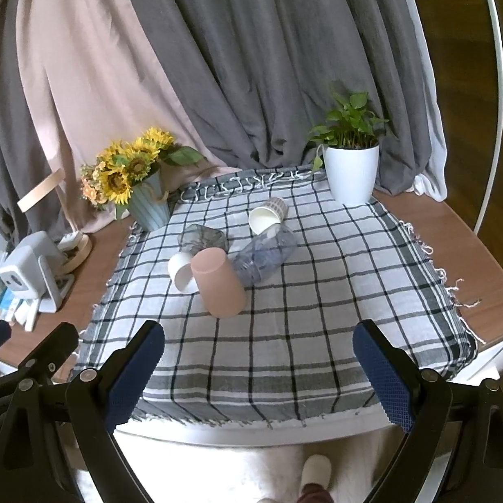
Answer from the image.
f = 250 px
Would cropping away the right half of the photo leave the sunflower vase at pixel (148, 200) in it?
yes
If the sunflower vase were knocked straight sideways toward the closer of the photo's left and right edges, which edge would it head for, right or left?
left
